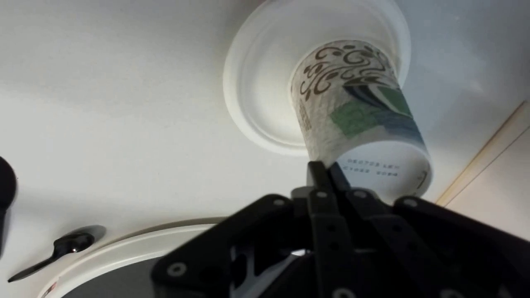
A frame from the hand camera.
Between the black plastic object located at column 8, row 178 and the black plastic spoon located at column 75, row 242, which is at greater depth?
the black plastic spoon
